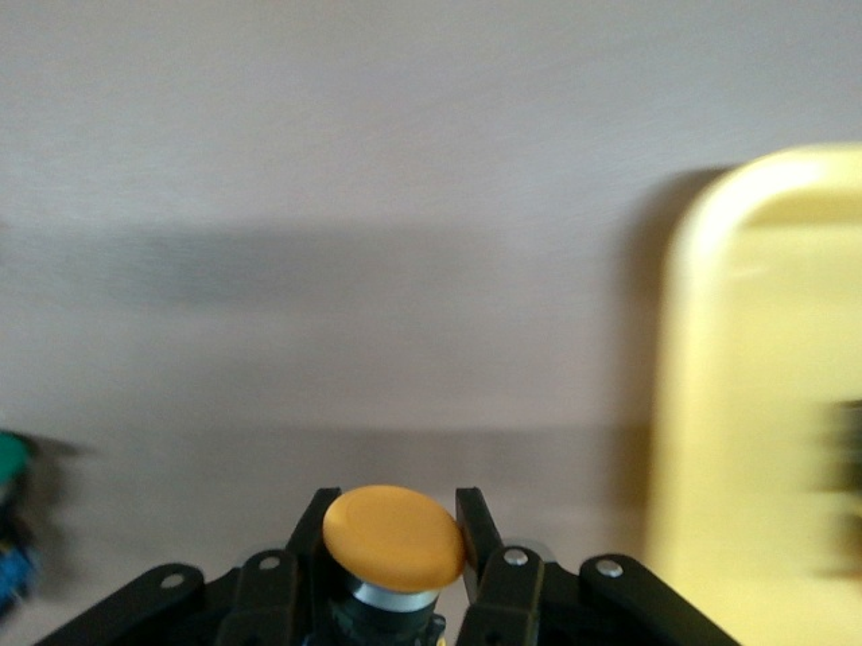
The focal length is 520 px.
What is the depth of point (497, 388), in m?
0.205
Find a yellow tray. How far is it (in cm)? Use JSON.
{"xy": [756, 532], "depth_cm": 21.2}
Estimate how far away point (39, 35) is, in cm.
18.8
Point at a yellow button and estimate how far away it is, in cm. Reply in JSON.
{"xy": [387, 534], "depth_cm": 12.6}
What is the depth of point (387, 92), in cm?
18.8
